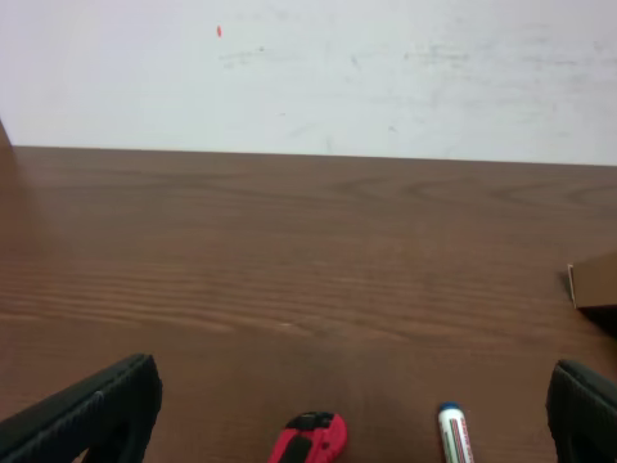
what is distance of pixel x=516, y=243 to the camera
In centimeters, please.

about 41.1 cm

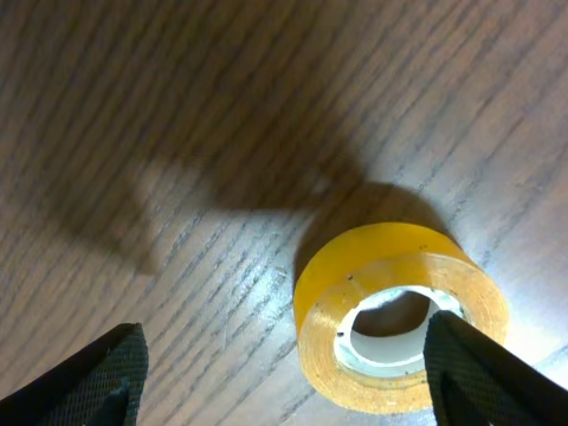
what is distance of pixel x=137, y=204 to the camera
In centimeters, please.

about 10.4 cm

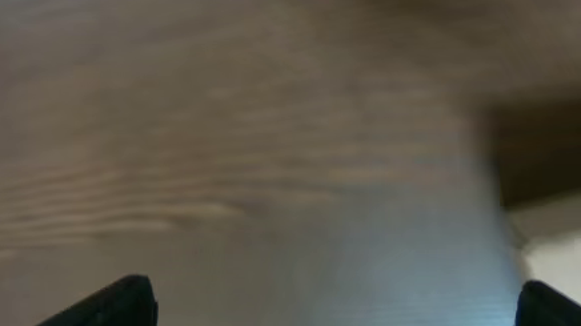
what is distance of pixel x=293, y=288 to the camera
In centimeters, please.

about 30.7 cm

